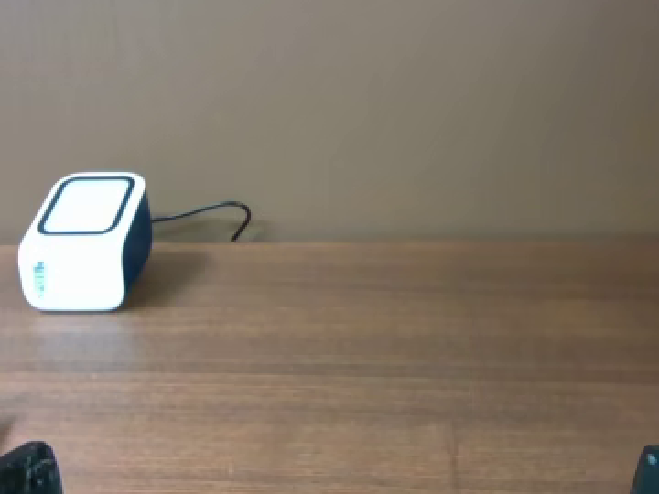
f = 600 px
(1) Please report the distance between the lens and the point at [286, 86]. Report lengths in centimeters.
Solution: 58.1cm
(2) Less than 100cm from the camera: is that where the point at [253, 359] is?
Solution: yep
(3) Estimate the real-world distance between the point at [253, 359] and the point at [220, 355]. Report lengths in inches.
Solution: 1.0in
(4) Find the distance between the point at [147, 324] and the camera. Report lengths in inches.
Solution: 19.2in
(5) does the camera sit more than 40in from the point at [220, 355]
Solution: nope
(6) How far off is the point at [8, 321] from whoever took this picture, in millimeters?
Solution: 502mm
